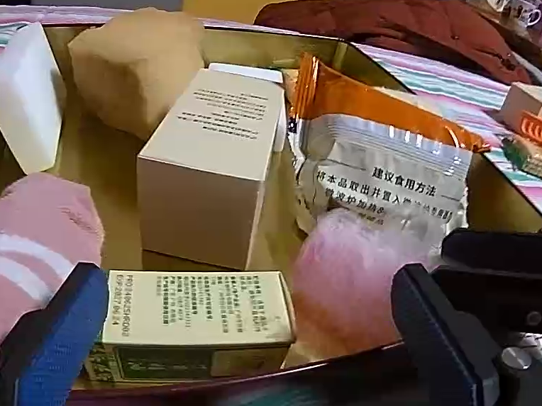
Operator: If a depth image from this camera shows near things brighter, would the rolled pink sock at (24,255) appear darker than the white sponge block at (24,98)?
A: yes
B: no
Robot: B
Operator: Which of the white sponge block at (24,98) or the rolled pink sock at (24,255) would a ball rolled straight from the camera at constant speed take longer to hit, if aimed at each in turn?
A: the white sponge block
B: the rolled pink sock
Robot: A
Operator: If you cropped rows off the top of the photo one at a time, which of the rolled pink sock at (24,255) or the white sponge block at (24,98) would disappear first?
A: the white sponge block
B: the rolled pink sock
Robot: A
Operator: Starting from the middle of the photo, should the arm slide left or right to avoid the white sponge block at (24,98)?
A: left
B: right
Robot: B
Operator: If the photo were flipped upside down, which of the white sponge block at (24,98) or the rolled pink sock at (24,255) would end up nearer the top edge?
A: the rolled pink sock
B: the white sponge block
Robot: A
